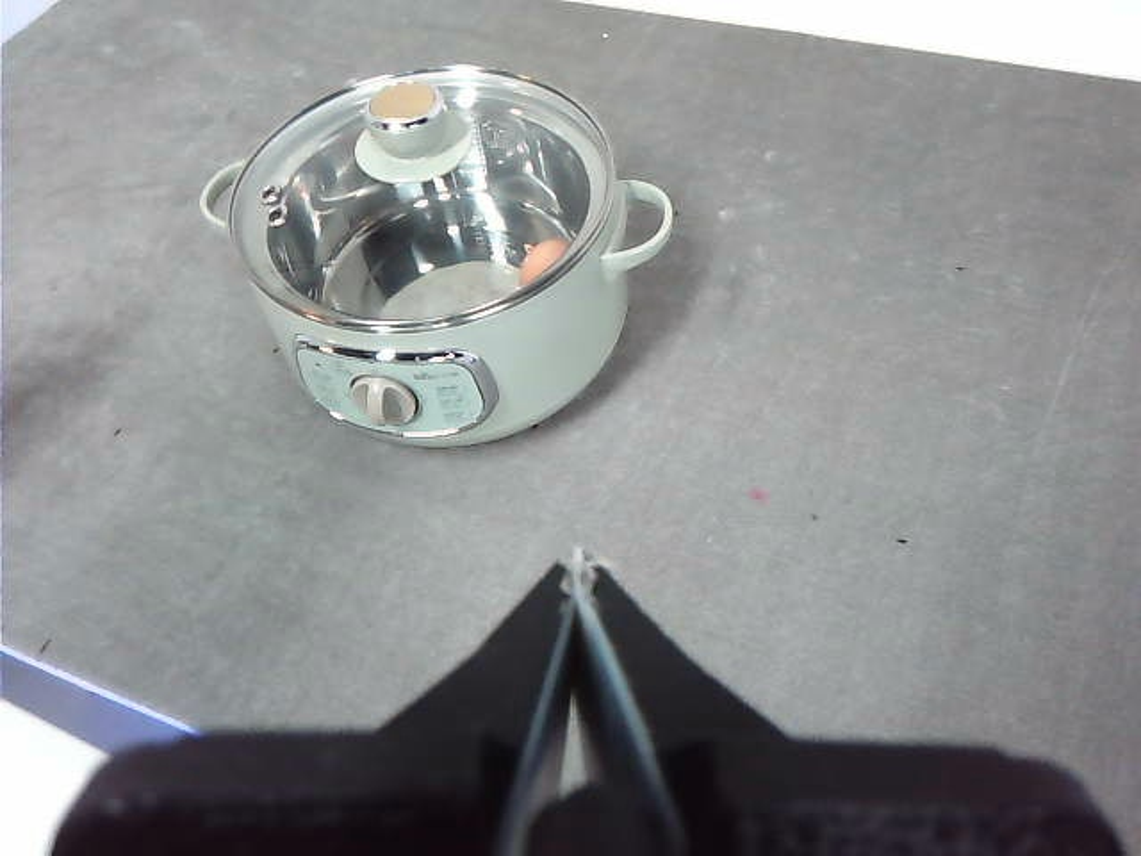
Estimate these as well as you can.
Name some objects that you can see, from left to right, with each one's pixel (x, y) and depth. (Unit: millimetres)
- glass pot lid: [455, 195], 586 mm
- brown egg: [541, 257], 587 mm

